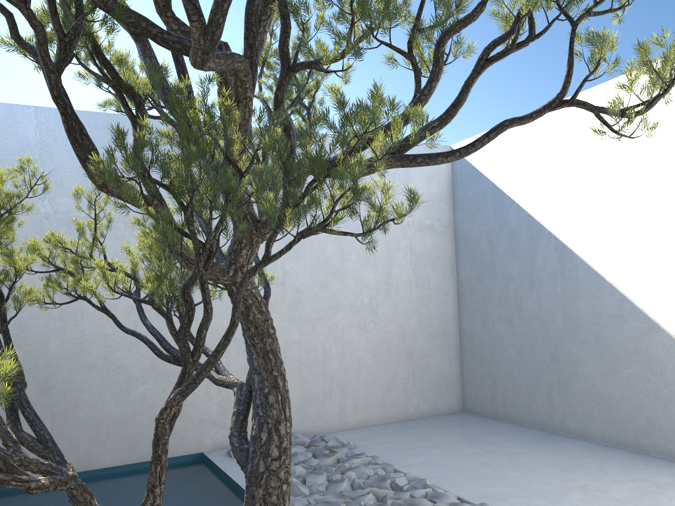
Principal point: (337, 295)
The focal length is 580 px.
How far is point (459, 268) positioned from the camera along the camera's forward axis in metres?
6.00

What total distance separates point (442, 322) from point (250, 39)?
474cm

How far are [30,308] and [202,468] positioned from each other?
1752mm

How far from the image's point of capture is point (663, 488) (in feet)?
11.4

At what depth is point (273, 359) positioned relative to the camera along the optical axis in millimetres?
2055

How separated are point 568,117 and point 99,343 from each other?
13.5 feet

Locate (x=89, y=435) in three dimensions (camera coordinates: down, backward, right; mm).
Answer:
(1066, -4439, -1890)

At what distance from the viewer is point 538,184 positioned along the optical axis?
5.00 meters

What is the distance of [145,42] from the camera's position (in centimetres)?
187

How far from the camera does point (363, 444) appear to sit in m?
4.84

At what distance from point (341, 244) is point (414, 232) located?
0.84m

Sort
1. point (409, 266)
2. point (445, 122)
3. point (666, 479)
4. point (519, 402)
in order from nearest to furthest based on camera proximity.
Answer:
point (445, 122) < point (666, 479) < point (519, 402) < point (409, 266)

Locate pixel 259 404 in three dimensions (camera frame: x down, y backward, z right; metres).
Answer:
(0.38, -2.02, -0.27)

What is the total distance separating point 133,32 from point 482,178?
431 centimetres

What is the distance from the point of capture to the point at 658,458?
4081mm

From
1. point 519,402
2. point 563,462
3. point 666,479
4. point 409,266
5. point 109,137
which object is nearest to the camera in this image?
point 666,479

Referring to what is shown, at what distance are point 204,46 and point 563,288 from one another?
421 centimetres

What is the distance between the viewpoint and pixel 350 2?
143cm

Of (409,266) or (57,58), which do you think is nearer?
(57,58)

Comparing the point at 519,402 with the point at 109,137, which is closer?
the point at 109,137

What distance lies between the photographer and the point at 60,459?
1.83 m

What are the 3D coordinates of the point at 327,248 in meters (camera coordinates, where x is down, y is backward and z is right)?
(-0.44, -5.38, -0.09)

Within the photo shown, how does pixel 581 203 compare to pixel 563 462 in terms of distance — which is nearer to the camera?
pixel 563 462
